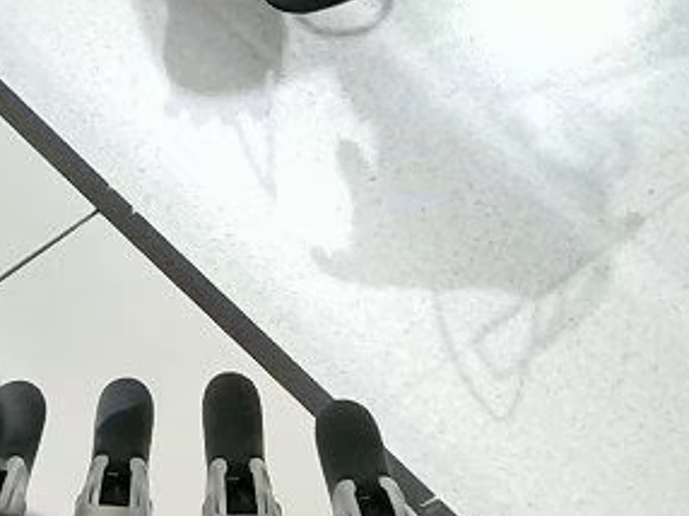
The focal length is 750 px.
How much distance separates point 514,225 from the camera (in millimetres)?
643

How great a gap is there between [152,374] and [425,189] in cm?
27.7

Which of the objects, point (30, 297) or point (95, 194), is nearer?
point (30, 297)

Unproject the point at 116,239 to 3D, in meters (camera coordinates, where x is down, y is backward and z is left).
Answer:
(-0.014, -0.551, 0.169)

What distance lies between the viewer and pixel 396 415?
71.0 cm

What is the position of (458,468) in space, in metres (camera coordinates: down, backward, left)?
(0.186, -0.724, -0.094)

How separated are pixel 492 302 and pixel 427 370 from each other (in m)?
0.080

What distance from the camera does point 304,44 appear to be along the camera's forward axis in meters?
0.599

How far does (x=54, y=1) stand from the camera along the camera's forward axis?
59.1cm

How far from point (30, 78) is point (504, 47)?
0.377 metres

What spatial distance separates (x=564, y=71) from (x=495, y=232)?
126 millimetres

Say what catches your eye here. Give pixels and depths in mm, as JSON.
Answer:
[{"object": "floor", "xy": [682, 203], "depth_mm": 634}]

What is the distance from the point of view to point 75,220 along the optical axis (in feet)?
1.716

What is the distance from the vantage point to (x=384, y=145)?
626 millimetres

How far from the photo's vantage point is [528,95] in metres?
0.610

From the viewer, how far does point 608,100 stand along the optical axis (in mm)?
610

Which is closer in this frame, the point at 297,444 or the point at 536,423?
the point at 297,444

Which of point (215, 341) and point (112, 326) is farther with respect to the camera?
point (215, 341)
